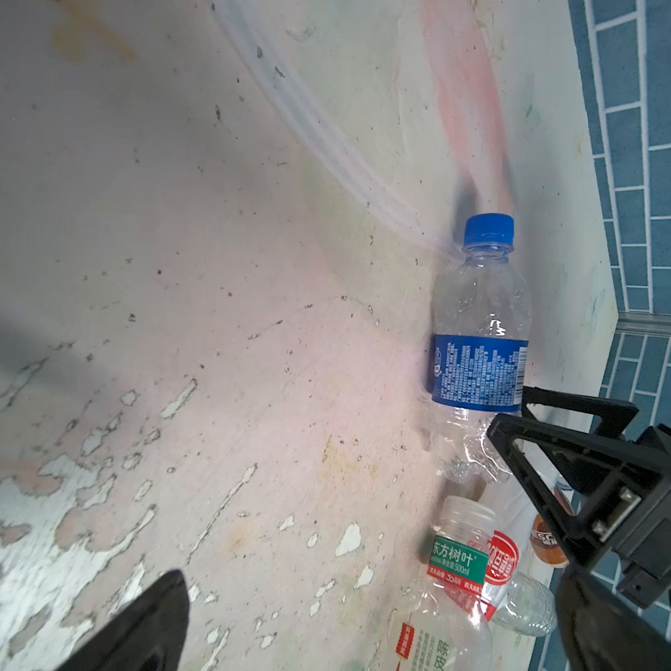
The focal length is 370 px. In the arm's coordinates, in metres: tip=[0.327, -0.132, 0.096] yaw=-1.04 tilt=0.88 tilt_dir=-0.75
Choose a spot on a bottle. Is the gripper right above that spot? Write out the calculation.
Bottle: pixel (483, 311)
Going straight down, the gripper lands at: (199, 469)
Offset right in the image ≈ 0.163 m
Offset up in the image ≈ 0.047 m
Image right, in the arm's axes = (cos(yaw), sin(yaw)) = (cos(-1.04), sin(-1.04)) = (0.506, -0.862)
Image up, in the arm's axes = (-sin(yaw), cos(yaw)) = (0.862, 0.506)
Move = offset right × image right + offset up × image up = 0.163 × (0.506, -0.862) + 0.047 × (0.862, 0.506) = (0.123, -0.117) m
Goal = tip + move = (0.327, -0.132) + (0.123, -0.117) = (0.450, -0.249) m
Length of the move = √(0.123² + (-0.117)²) = 0.170 m
Lined up (within 0.02 m)? 0.170 ≥ 0.02, so no
